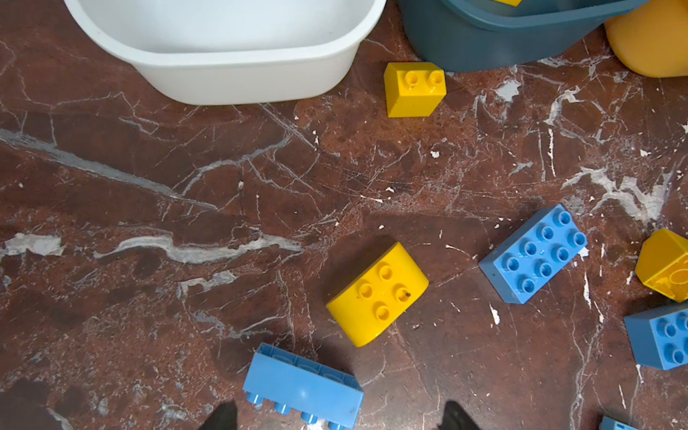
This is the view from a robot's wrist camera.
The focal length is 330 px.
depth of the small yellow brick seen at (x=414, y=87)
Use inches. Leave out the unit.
8.5

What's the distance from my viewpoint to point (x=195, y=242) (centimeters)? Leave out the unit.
20.9

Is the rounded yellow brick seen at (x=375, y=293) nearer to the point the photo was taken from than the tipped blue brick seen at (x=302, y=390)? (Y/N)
N.

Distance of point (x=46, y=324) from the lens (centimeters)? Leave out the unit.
18.9

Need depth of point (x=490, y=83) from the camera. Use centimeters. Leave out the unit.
25.8

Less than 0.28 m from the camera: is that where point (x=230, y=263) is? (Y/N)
Y.

